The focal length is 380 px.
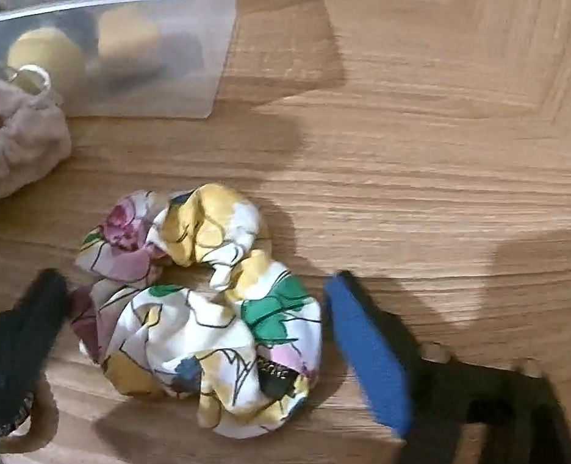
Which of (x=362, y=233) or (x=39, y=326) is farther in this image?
(x=362, y=233)

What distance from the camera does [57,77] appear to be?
160 millimetres

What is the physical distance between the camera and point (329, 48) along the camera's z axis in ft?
0.81

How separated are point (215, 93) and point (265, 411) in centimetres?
15.7

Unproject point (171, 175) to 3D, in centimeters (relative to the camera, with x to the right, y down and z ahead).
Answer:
(-5.2, -2.5, 16.4)

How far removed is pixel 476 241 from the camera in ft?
0.50

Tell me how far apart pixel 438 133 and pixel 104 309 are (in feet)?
0.60

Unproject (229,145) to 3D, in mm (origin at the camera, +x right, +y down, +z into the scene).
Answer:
(-27, -42, 178)

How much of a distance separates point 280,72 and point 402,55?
0.10 m

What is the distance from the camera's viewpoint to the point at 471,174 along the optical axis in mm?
176

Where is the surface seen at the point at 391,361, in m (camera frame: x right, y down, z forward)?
(0.025, 0.029, 0.080)

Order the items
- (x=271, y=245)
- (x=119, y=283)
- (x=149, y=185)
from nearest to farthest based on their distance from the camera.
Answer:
(x=119, y=283) < (x=271, y=245) < (x=149, y=185)

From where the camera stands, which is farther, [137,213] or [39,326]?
[137,213]

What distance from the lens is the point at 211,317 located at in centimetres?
10.4

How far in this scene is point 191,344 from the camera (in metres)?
0.10

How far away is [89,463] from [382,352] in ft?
0.30

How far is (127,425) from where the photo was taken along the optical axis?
99 millimetres

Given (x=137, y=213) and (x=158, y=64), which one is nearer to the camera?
(x=137, y=213)

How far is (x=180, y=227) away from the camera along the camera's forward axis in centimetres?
12.5

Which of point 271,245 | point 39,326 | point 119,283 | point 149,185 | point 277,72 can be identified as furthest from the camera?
point 277,72

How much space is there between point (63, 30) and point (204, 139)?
9.0cm

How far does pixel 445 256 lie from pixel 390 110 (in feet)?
0.31

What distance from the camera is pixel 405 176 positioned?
0.17 m
